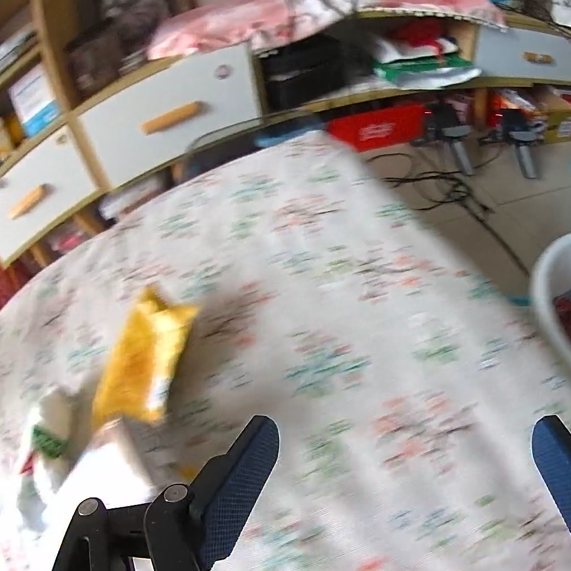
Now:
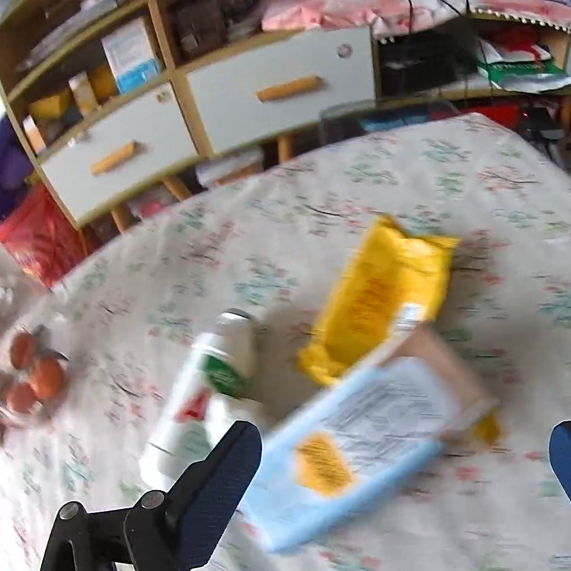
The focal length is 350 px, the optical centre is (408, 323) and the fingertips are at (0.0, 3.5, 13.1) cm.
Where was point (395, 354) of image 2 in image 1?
[103, 440]
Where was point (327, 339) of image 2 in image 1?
[103, 412]
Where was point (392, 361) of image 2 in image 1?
[102, 446]
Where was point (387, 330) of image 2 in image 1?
[144, 403]
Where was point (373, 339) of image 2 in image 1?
[133, 412]
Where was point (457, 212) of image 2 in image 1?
[239, 262]
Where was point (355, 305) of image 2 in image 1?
[122, 380]
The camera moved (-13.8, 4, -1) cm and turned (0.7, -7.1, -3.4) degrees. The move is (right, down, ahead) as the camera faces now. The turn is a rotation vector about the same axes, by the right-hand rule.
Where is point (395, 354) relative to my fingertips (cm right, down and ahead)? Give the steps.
Same point in image 1: (103, 440)
Lens distortion: too large to triangulate
Depth by eye ~ 14.7 cm
Right of the camera = (x - centre x) * depth / focal length = (395 - 408) * 14.7 / 350 = -0.5 cm
Down from the camera = (y - centre y) * depth / focal length = (354 - 323) * 14.7 / 350 = 1.3 cm
Offset = (right, down, depth) - fingertips = (-0.5, 1.3, 14.7) - (0.0, 3.5, 13.1) = (-0.5, -2.2, 1.6) cm
If I closed now, would that point be between the fingertips? no
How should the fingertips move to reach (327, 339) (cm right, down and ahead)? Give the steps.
Same point in image 1: (103, 412)
Lens distortion: too large to triangulate
Depth by eye ~ 19.1 cm
Right of the camera = (x - centre x) * depth / focal length = (327 - 408) * 19.1 / 350 = -4.4 cm
Down from the camera = (y - centre y) * depth / focal length = (339 - 323) * 19.1 / 350 = 0.9 cm
Offset = (right, down, depth) - fingertips = (-4.4, 0.9, 19.1) - (0.0, 3.5, 13.1) = (-4.4, -2.6, 6.0) cm
If I closed now, would that point be between the fingertips? no
